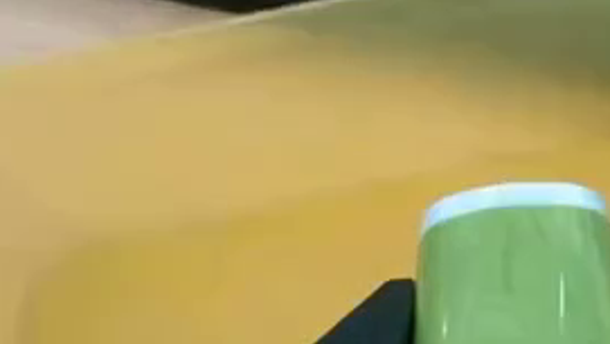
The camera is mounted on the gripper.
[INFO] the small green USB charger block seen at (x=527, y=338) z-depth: 7.7 centimeters
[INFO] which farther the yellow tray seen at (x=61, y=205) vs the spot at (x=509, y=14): The yellow tray seen at (x=61, y=205)
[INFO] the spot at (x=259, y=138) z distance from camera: 22.7 centimeters
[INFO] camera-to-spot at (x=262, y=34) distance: 19.9 centimeters
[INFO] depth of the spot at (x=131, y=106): 21.6 centimeters
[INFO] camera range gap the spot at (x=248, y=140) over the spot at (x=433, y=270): 13.6 centimeters
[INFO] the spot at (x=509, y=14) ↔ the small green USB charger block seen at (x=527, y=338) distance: 13.7 centimeters
